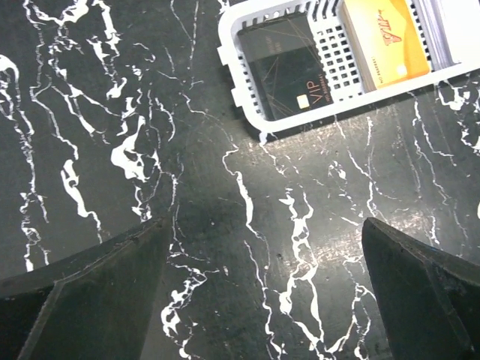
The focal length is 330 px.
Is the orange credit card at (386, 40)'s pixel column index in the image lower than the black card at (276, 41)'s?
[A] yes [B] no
B
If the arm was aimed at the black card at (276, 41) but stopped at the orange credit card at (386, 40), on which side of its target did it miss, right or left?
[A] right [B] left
A
